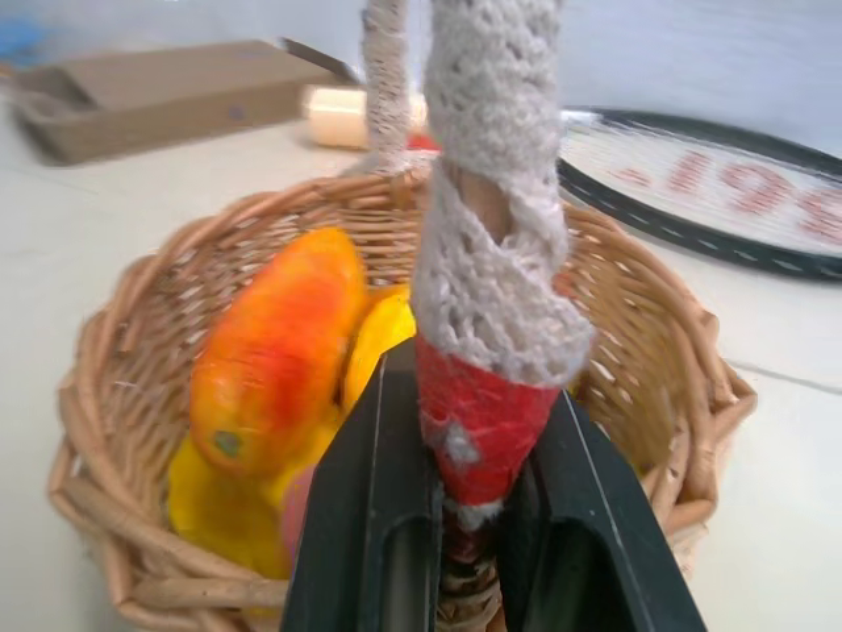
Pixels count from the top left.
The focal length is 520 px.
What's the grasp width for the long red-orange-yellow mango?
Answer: That'd be about 4.3 cm.
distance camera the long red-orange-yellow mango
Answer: Maybe 16.0 cm.
